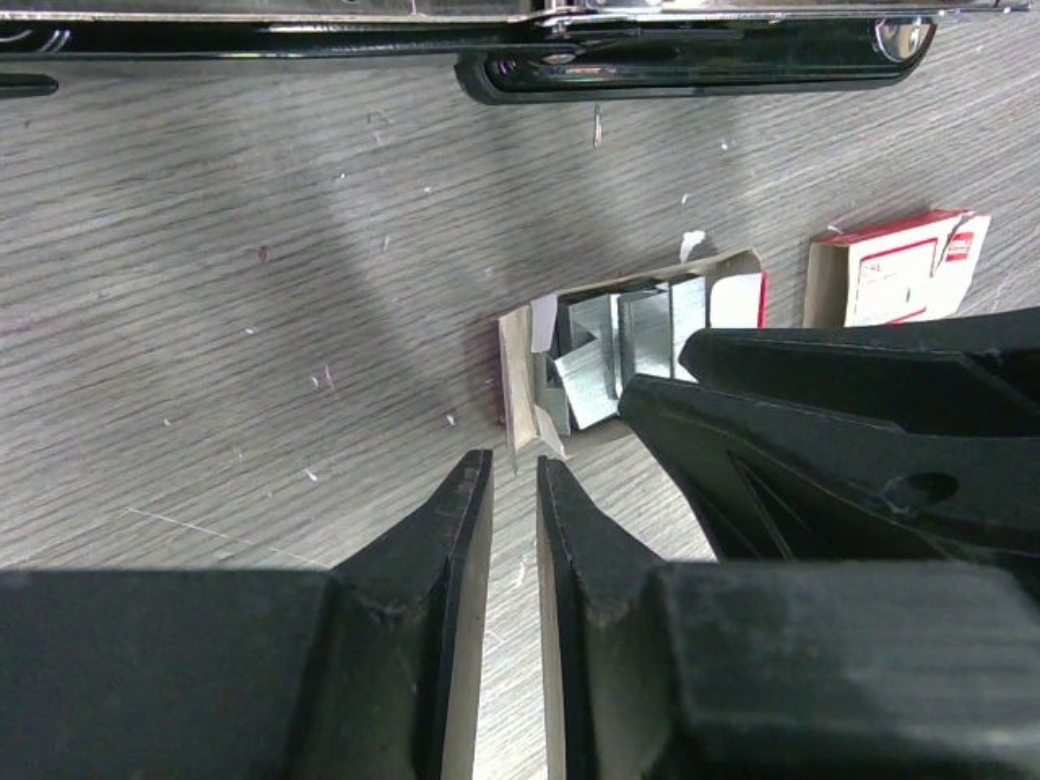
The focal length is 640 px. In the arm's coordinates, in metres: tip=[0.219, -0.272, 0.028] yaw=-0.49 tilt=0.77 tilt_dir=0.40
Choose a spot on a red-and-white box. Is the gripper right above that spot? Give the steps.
Red-and-white box: pixel (907, 268)
Going straight down, the gripper lands at: (497, 455)
Gap right in the image ≈ 0.150 m
Gap up in the image ≈ 0.038 m
Image right, in the arm's axes = (cos(yaw), sin(yaw)) = (cos(-0.49), sin(-0.49)) = (0.882, -0.471)
Image up, in the arm's axes = (-sin(yaw), cos(yaw)) = (0.471, 0.882)
Move = gap right · image right + gap up · image up = 0.150 · (0.882, -0.471) + 0.038 · (0.471, 0.882) = (0.150, -0.037) m
Target = tip + move = (0.219, -0.272) + (0.150, -0.037) = (0.369, -0.309) m
Distance to move = √(0.150² + (-0.037)²) = 0.154 m
Lined up (within 0.02 m)? 0.154 ≥ 0.02, so no
